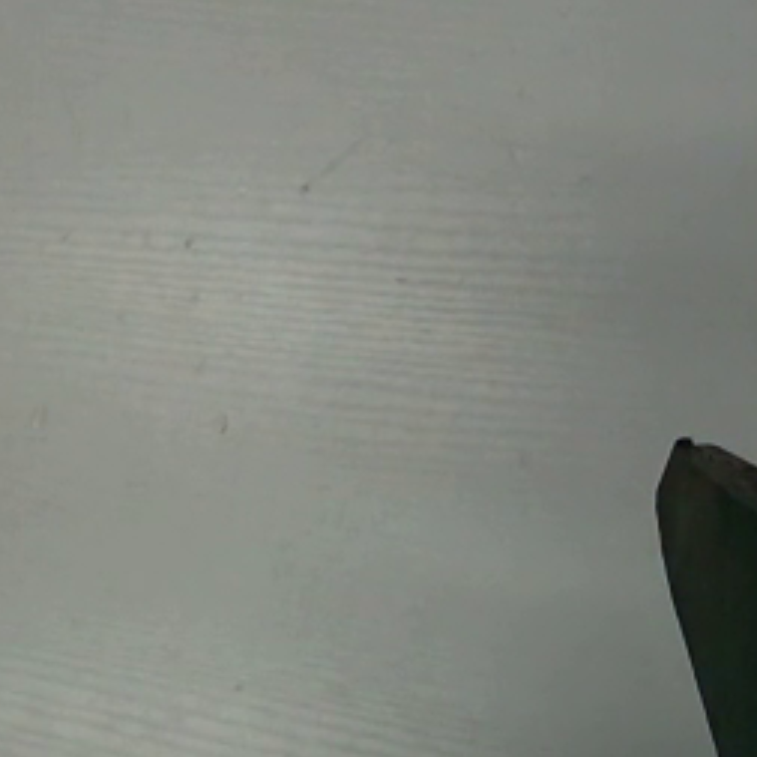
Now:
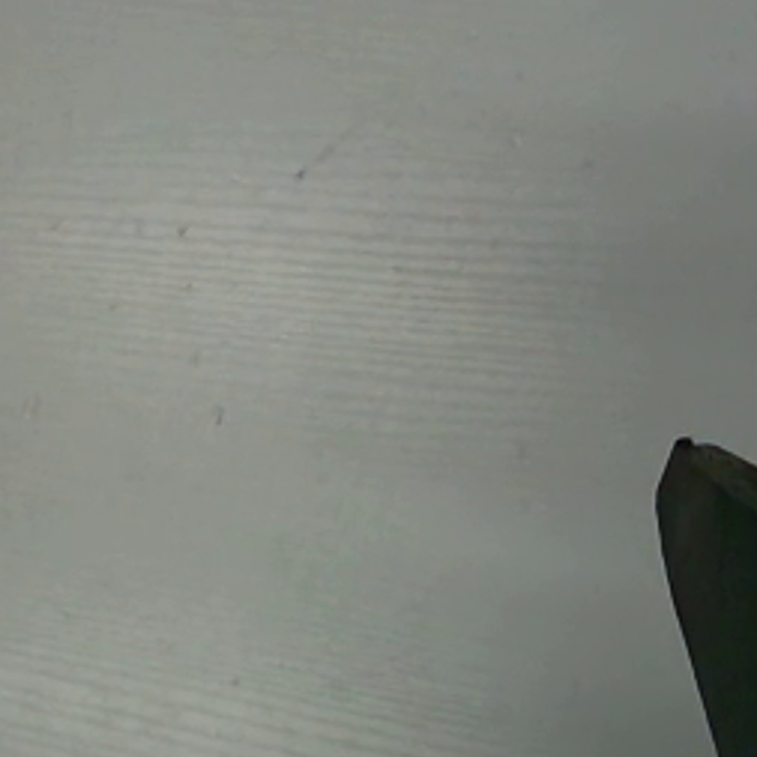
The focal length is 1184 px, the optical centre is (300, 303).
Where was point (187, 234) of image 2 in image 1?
[194, 246]
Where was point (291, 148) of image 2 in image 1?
[297, 161]
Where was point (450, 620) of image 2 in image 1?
[451, 627]
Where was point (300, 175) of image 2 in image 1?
[306, 187]
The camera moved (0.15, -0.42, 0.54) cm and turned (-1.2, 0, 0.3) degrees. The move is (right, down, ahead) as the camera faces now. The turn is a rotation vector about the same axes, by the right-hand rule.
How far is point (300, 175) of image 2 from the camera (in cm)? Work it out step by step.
Same point in image 1: (306, 187)
Lens distortion: small
With the camera's turn undone = (306, 187) rotated by (1.2, 0, -0.3) degrees = (305, 162)
Parallax in y = 162 − 175 = -13 px
Pixels from centre = 162 − 303 = -141 px
Depth = (focal length × move down − pixels from centre × move ahead) ÷ parallax = (1184 × (-0.42) − (-141) × 0.54) ÷ (-13) = (-497.28 − (-76.14)) ÷ (-13) = -421.14 ÷ (-13) = 32.4 cm
